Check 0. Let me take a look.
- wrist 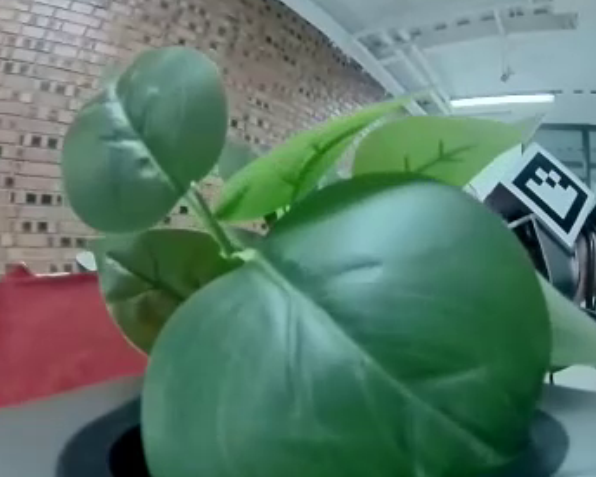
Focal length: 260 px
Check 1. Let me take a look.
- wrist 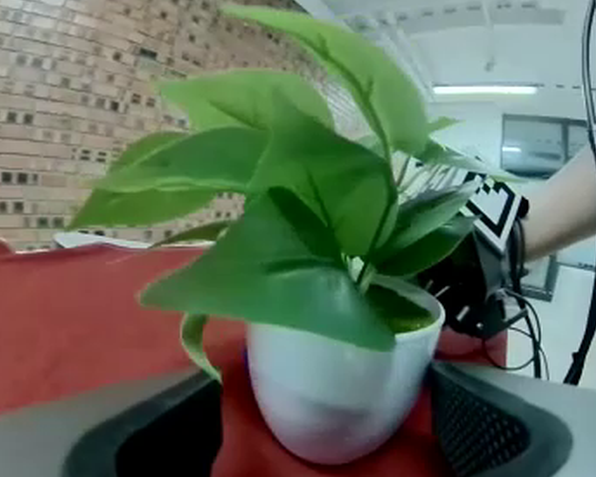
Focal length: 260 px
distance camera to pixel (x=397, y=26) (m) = 2.2
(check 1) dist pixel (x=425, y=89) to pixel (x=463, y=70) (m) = 0.6
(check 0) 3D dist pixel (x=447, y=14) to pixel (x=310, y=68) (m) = 1.5
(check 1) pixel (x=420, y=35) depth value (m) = 2.4
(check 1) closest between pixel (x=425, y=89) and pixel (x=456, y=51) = pixel (x=456, y=51)
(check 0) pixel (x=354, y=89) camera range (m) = 2.6
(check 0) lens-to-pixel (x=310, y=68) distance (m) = 2.1
